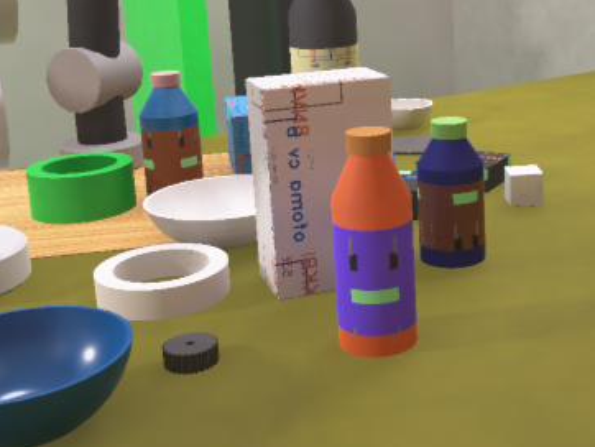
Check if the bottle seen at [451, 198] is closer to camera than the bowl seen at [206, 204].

Yes

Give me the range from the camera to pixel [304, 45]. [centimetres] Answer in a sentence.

The scene depth at pixel [304, 45] is 102 centimetres.

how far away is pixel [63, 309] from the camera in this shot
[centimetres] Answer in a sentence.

In camera coordinates, pixel [63, 309] has a depth of 64 centimetres.

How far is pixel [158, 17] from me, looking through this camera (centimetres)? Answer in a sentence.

The photo places pixel [158, 17] at a depth of 277 centimetres.

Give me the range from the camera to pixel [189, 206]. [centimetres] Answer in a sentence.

From the viewpoint of this photo, pixel [189, 206] is 93 centimetres away.

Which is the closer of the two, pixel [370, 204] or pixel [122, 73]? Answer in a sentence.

Of pixel [370, 204] and pixel [122, 73], the one in front from the camera's view is pixel [370, 204].

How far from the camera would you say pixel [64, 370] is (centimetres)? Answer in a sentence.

From where the picture was taken, pixel [64, 370] is about 63 centimetres away.

